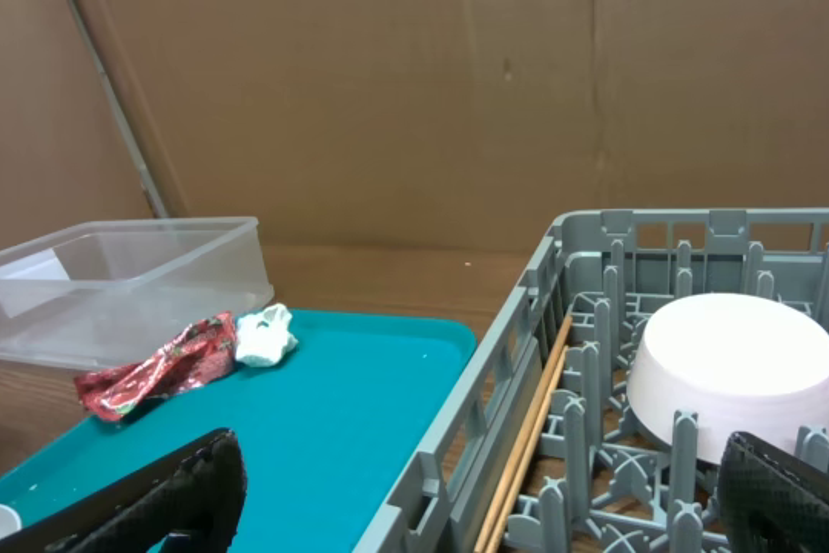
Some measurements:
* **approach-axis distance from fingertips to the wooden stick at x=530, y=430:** 17.8cm
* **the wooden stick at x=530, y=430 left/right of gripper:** right
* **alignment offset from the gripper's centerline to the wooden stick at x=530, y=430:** right 3.2cm / down 15.3cm
